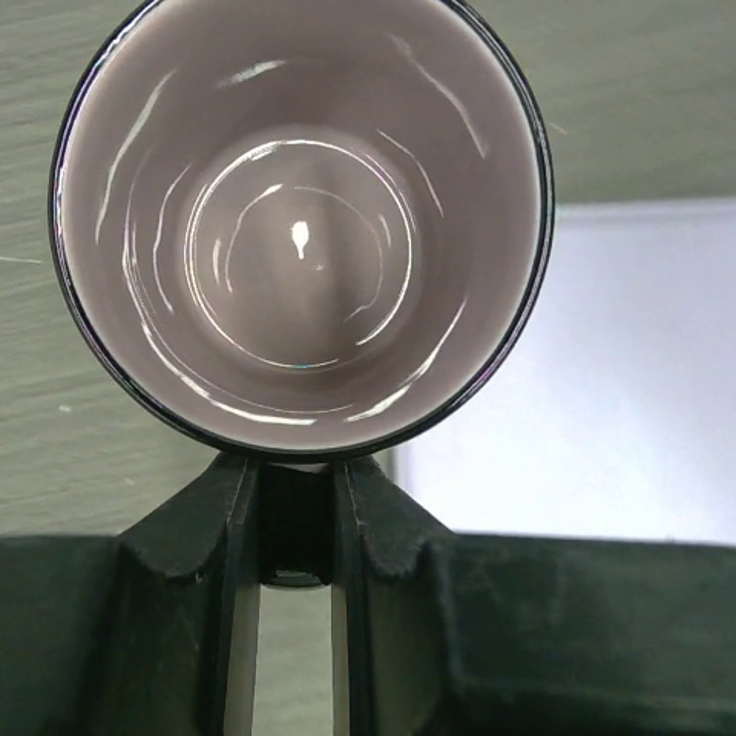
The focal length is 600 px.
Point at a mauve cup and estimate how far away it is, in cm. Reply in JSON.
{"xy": [302, 192], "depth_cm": 13.9}
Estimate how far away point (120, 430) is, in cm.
27.5
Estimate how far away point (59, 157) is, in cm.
10.7
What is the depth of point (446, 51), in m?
0.108
